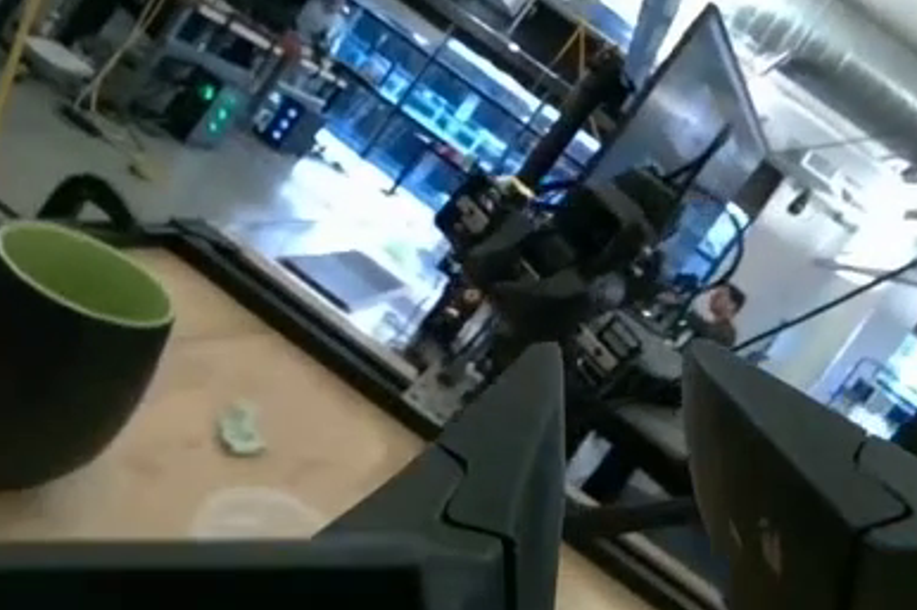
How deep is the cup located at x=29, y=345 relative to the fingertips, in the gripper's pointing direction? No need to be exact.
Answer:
19 cm.
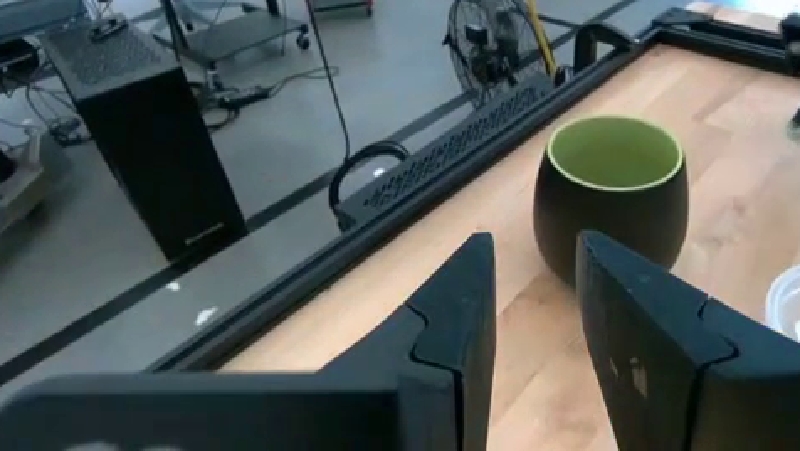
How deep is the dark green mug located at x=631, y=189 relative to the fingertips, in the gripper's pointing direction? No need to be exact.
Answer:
19 cm.
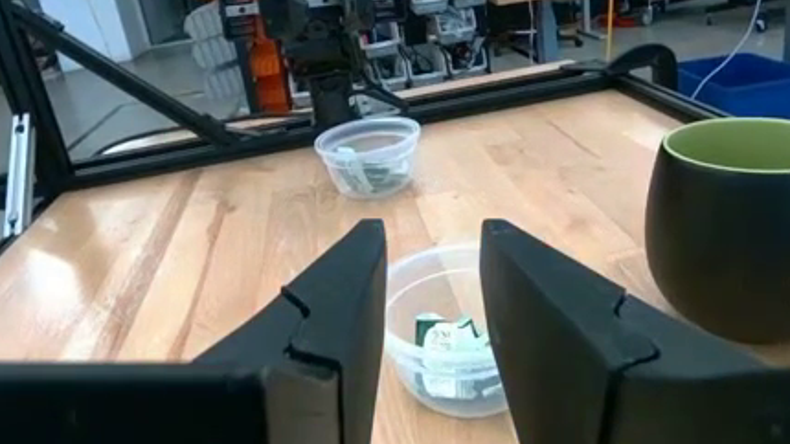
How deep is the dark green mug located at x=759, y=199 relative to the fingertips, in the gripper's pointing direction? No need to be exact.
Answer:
16 cm.
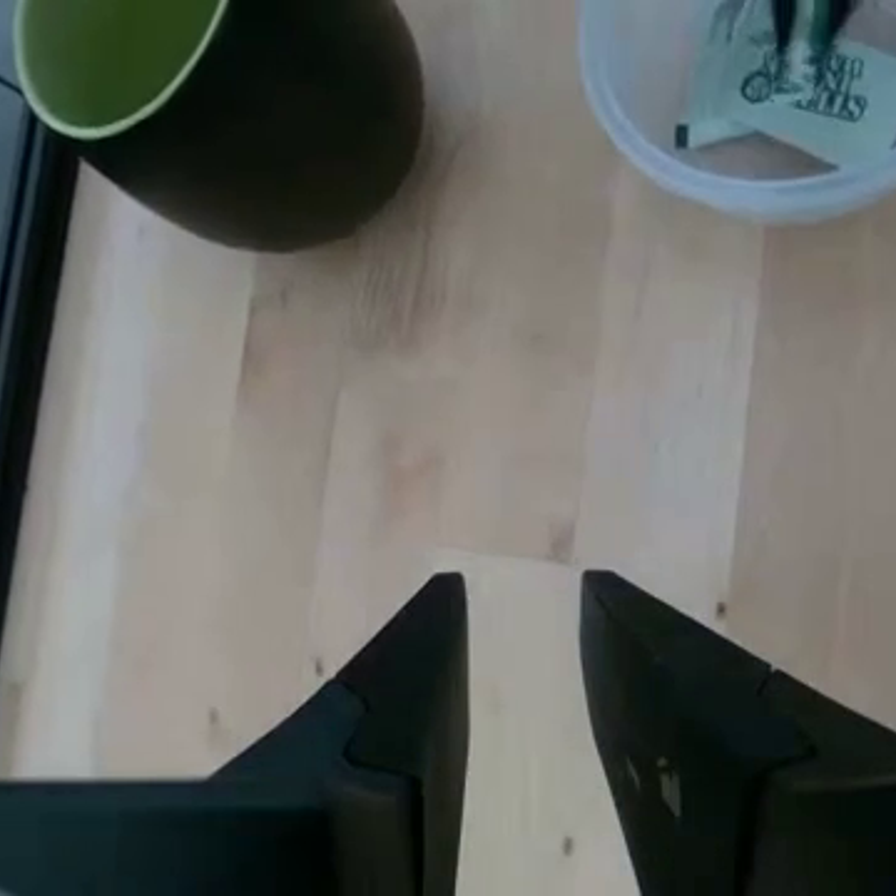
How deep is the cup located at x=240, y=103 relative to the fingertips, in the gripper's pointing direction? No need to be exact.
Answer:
13 cm.
